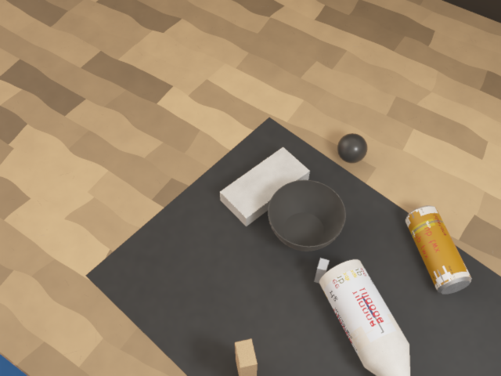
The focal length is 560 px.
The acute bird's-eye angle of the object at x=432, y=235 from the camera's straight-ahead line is 14°.
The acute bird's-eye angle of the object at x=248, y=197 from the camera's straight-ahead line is 49°.
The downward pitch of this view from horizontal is 57°.
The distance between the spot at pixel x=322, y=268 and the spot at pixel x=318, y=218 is 122 mm.
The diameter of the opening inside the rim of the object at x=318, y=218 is 119 mm.
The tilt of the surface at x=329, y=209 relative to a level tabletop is 64°.
